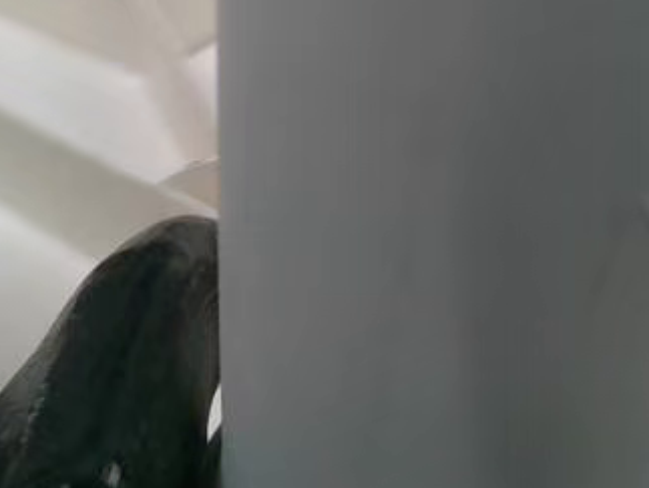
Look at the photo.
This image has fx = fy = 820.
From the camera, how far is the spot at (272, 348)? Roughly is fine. 6 cm.
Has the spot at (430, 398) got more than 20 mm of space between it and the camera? Yes.
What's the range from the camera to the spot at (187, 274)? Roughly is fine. 7 cm.
